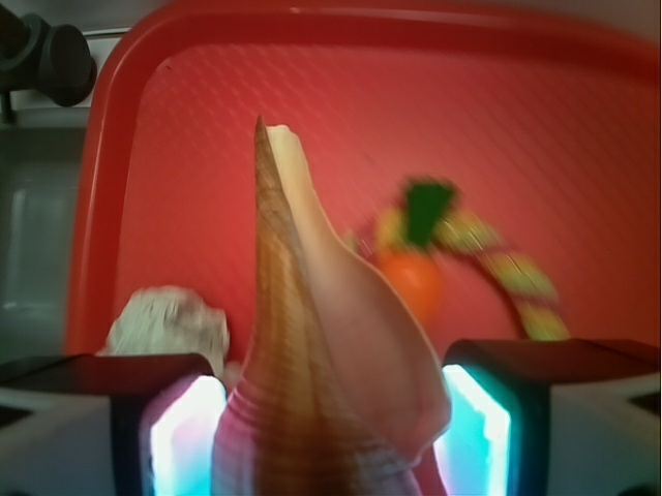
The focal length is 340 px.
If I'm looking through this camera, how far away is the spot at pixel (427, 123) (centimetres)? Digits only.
16.8
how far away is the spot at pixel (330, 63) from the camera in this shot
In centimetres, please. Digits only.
17.3
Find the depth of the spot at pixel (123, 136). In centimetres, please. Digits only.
17.7
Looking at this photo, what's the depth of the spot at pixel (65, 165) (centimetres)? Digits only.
21.6
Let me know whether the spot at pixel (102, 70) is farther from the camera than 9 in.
no
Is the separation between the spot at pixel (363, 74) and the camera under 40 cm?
yes
